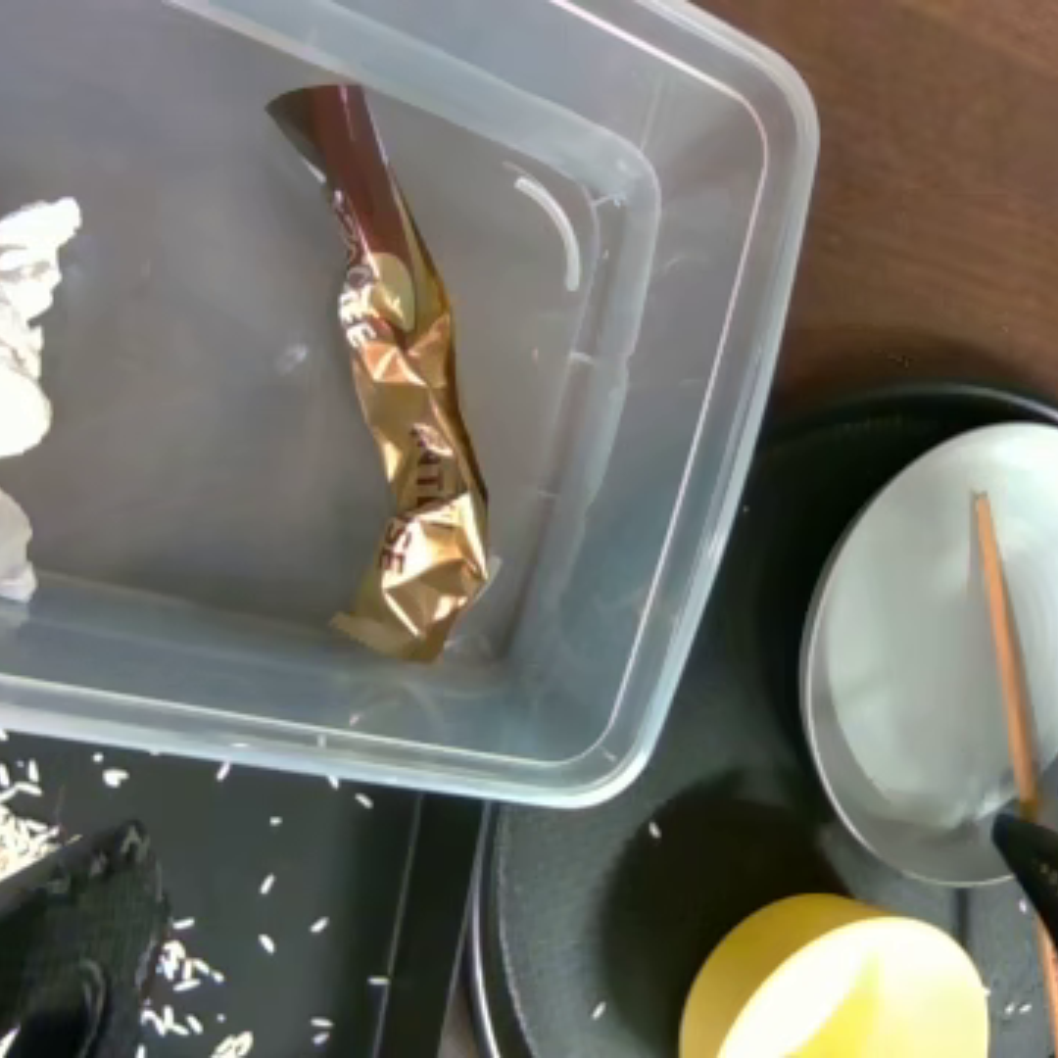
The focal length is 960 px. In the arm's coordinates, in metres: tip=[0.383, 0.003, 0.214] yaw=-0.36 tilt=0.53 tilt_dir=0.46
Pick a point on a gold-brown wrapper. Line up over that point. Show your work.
Gold-brown wrapper: pixel (427, 577)
Where the gripper would land: (379, 595)
Gap right in the image ≈ 0.013 m
Gap up in the image ≈ 0.005 m
Image right, in the arm's axes = (cos(yaw), sin(yaw)) = (cos(-0.36), sin(-0.36)) = (0.936, -0.352)
Image up, in the arm's axes = (-sin(yaw), cos(yaw)) = (0.352, 0.936)
Move = gap right × image right + gap up × image up = 0.013 × (0.936, -0.352) + 0.005 × (0.352, 0.936) = (0.014, 0.000) m
Goal = tip + move = (0.383, 0.003) + (0.014, 0.000) = (0.397, 0.003) m
Length of the move = √(0.014² + 0.000²) = 0.014 m
Lined up already (within 0.02 m)? 0.014 < 0.02, so yes
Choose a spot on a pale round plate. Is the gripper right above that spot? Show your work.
Pale round plate: pixel (903, 703)
Where the gripper would land: (379, 595)
Gap right in the image ≈ 0.208 m
Gap up in the image ≈ -0.058 m
Image right, in the arm's axes = (cos(yaw), sin(yaw)) = (cos(-0.36), sin(-0.36)) = (0.936, -0.352)
Image up, in the arm's axes = (-sin(yaw), cos(yaw)) = (0.352, 0.936)
Move = gap right × image right + gap up × image up = 0.208 × (0.936, -0.352) + (-0.058) × (0.352, 0.936) = (0.174, -0.128) m
Goal = tip + move = (0.383, 0.003) + (0.174, -0.128) = (0.557, -0.125) m
Length of the move = √(0.174² + (-0.128)²) = 0.216 m
Lined up (within 0.02 m)? 0.216 ≥ 0.02, so no
